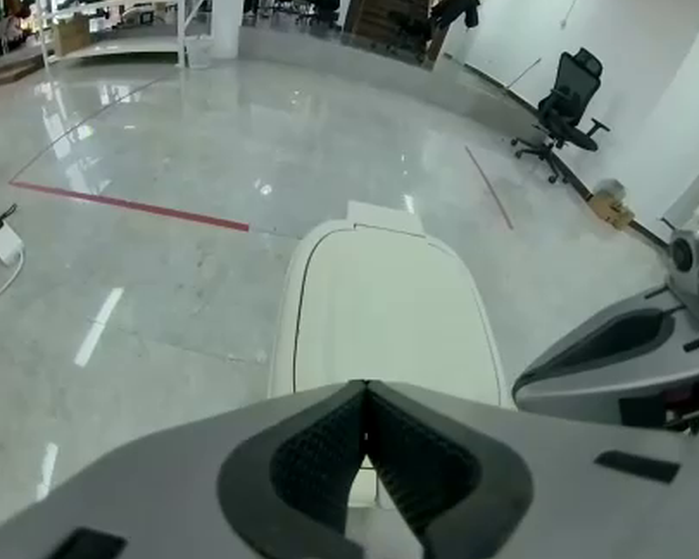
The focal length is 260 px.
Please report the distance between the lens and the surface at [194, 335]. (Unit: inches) 21.5 in.
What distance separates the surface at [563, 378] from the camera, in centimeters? 10.0 cm.
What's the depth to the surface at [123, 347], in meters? 0.481 m.
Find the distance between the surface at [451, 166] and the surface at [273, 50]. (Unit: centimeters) 207.1 cm.
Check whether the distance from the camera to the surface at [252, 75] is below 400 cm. Yes.
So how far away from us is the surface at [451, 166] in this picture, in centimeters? 136.5 cm.
